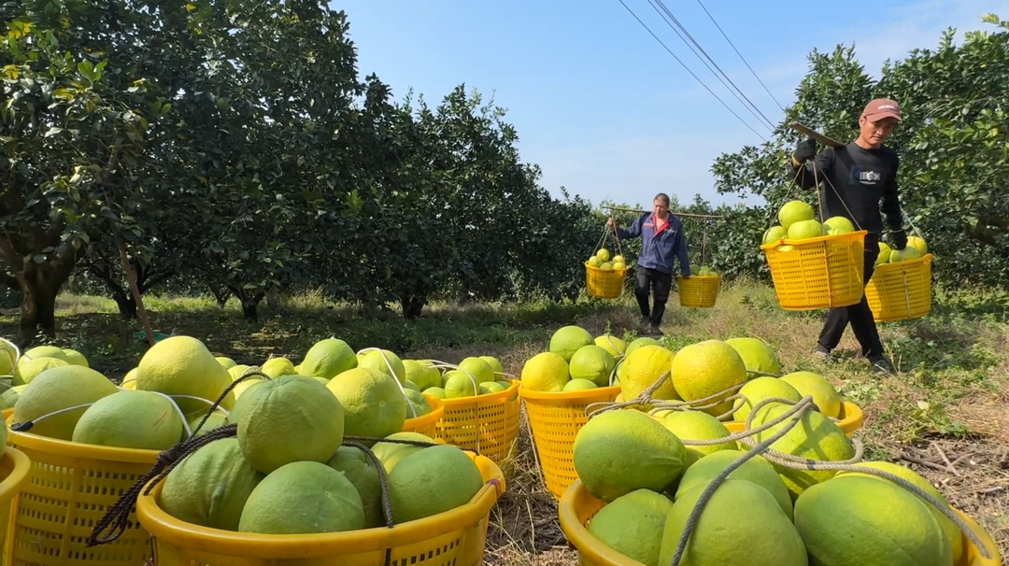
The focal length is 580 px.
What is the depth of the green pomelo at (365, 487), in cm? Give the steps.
Endpoints: (340, 447), (384, 525)
Physical span ≈ 19.8 cm
Span in the image = √((384 - 340)² + (525 - 447)²) = 90 px
Depth = focal length × physical span / span in the image = 580 × 19.8 / 90 = 127.6 cm
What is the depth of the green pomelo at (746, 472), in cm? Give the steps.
Endpoints: (677, 487), (792, 505)
Physical span ≈ 23.9 cm
Span in the image = √((792 - 677)² + (505 - 487)²) = 116 px
Depth = focal length × physical span / span in the image = 580 × 23.9 / 116 = 119.5 cm
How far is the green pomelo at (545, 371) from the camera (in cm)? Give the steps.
Endpoints: (520, 377), (570, 377)
Physical span ≈ 23.7 cm
Span in the image = 570 - 520 = 50 px
Depth = focal length × physical span / span in the image = 580 × 23.7 / 50 = 274.9 cm
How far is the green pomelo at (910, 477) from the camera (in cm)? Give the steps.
Endpoints: (841, 471), (959, 562)
Physical span ≈ 30.0 cm
Span in the image = √((959 - 841)² + (562 - 471)²) = 149 px
Depth = focal length × physical span / span in the image = 580 × 30.0 / 149 = 116.8 cm
